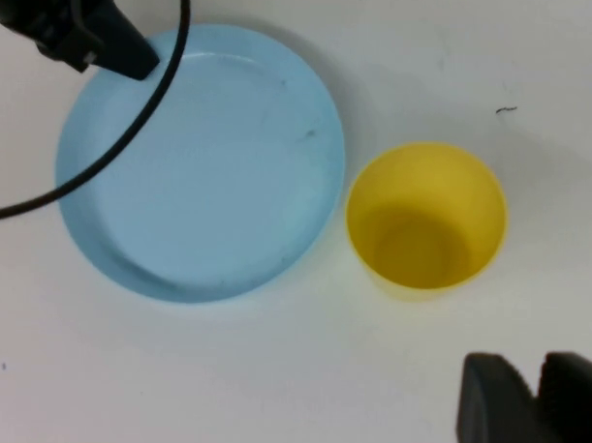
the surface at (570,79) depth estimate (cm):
40
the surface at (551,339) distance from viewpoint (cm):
35
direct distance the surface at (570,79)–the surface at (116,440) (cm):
38
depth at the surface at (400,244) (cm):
37
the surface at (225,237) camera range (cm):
40
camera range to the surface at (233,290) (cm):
38
